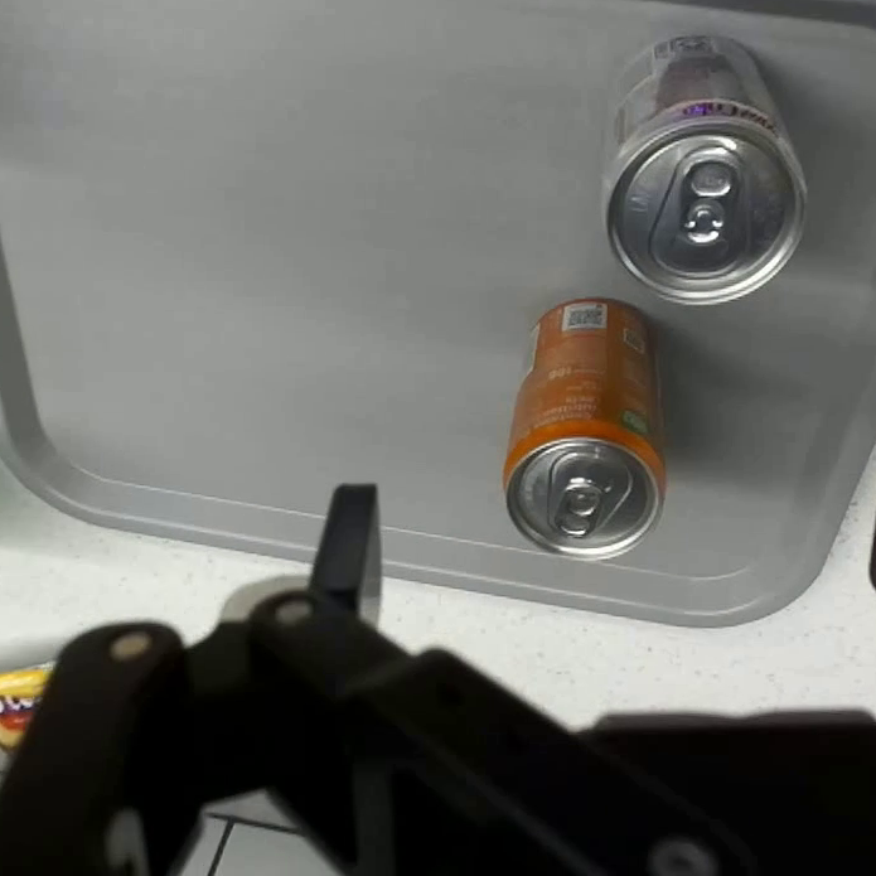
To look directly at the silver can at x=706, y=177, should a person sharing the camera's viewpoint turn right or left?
right
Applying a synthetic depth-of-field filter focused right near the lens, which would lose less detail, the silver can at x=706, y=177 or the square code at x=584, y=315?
the silver can
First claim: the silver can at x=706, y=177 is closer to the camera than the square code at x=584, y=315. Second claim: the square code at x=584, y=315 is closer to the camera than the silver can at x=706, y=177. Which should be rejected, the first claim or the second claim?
the second claim
